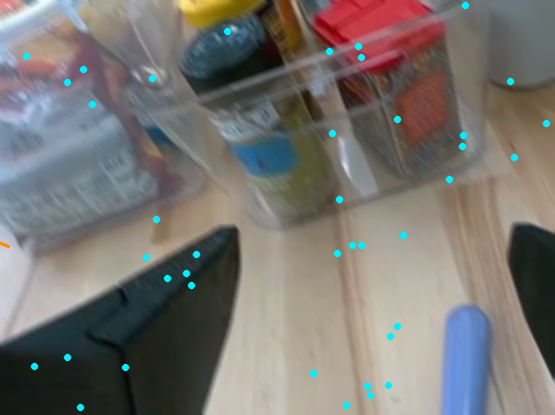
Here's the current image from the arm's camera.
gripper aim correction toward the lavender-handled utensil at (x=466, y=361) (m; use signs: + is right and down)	+0.043, +0.082
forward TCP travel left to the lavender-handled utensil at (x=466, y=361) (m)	0.052
